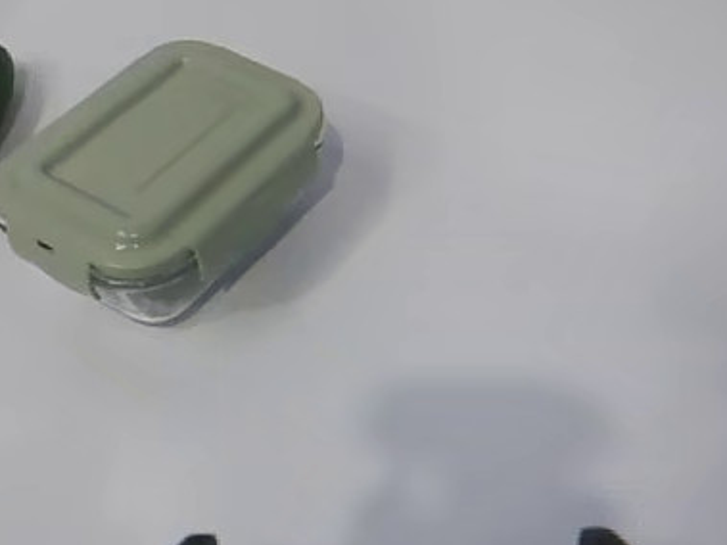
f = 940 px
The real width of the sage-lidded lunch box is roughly 0.134 m.
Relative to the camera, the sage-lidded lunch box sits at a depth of 0.385 m.
